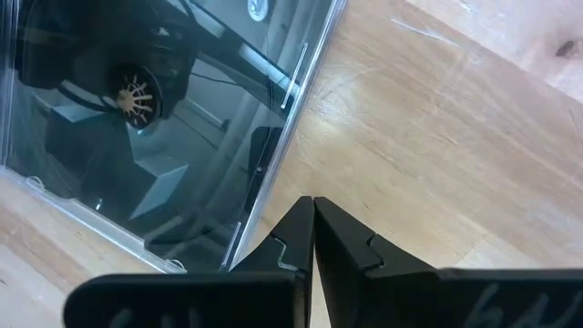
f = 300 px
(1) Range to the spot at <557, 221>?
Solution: 8.8 centimetres
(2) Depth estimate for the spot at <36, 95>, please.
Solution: 13.0 centimetres
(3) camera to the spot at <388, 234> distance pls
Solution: 10.3 centimetres
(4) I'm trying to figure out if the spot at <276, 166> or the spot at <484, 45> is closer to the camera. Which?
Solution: the spot at <484, 45>
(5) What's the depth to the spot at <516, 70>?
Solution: 8.2 centimetres
